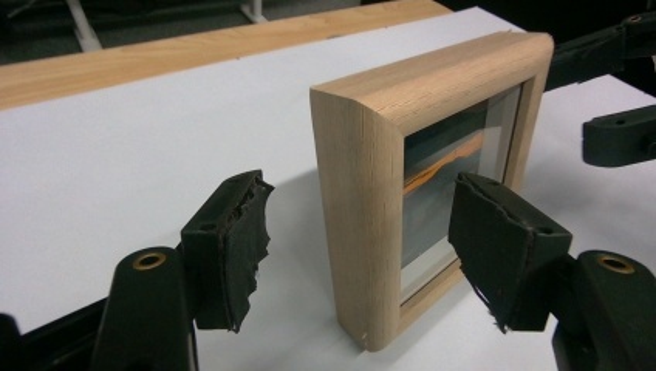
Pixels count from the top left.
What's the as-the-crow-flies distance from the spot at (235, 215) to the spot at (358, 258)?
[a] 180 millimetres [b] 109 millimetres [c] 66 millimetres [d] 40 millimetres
c

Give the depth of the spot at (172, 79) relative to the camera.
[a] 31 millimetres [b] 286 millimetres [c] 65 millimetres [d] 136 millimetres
b

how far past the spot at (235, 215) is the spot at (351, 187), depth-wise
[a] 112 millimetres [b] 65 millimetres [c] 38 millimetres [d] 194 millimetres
c

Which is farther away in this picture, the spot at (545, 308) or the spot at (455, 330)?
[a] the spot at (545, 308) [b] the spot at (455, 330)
b

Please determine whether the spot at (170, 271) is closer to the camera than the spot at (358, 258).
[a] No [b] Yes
b

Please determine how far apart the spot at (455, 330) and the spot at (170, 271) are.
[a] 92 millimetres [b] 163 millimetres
b

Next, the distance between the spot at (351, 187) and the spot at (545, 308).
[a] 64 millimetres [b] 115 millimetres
a

